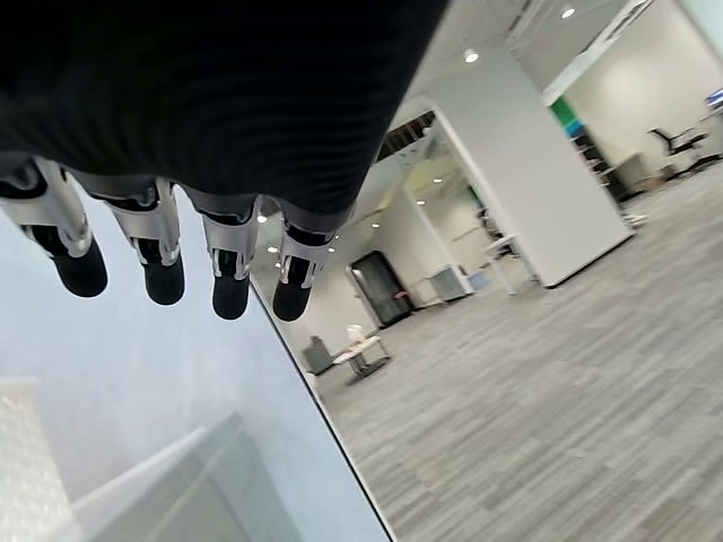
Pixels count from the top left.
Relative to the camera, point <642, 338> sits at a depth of 1361 mm.
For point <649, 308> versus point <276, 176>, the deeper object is point <649, 308>.
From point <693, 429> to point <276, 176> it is 1289 mm.
